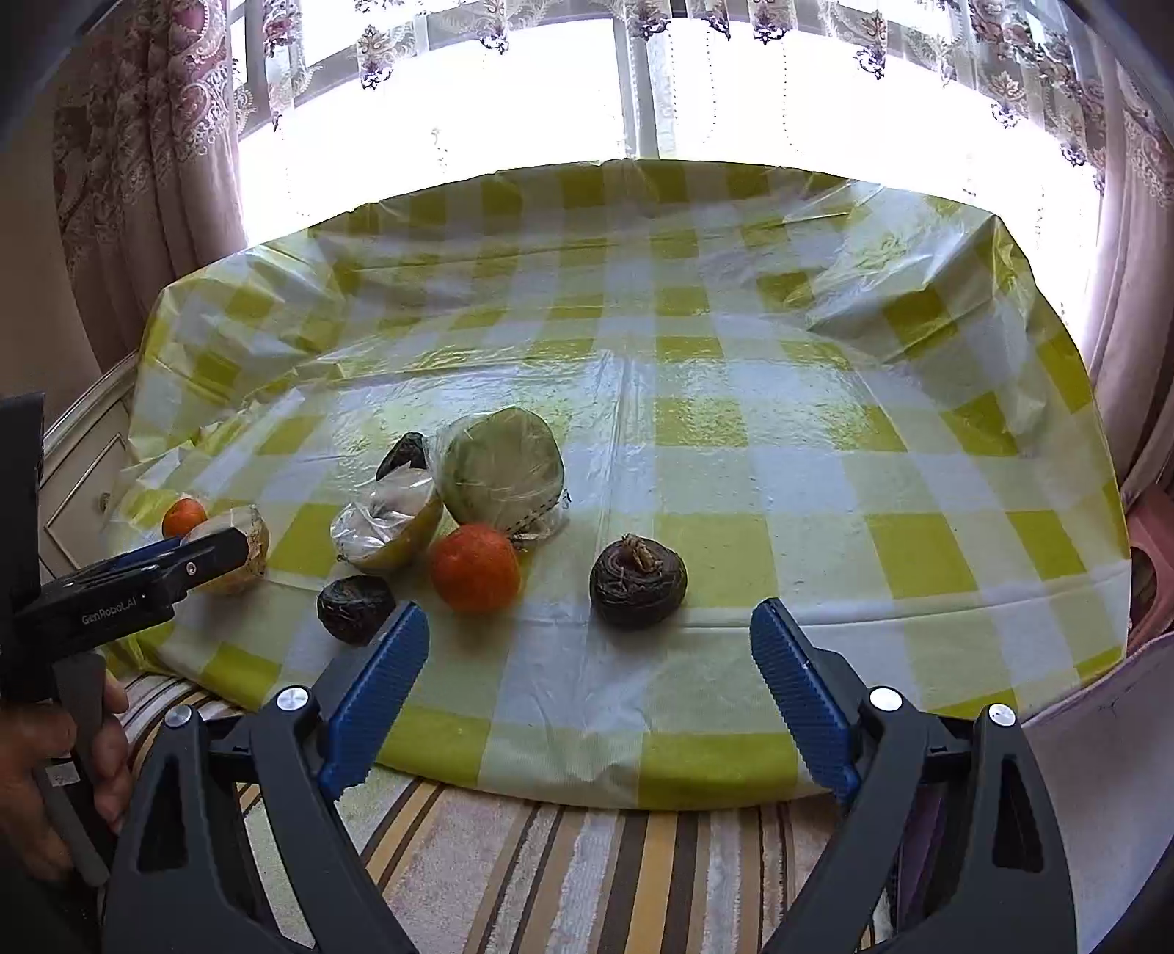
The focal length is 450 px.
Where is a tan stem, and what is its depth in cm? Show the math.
Pixel: (645, 559)
Endpoints: (625, 535), (653, 571)
Size in pixels = sqrt((653 - 625)**2 + (571 - 535)**2) = 46 px
Physical size ~ 1.9 cm
Distance = focal length * physical size / size in pixels = 450 * 1.9 / 46 = 18.6 cm
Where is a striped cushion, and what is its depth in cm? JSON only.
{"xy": [588, 874], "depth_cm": 10.6}
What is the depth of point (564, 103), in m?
0.514
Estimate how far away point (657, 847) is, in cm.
11.7
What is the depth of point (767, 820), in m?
0.126
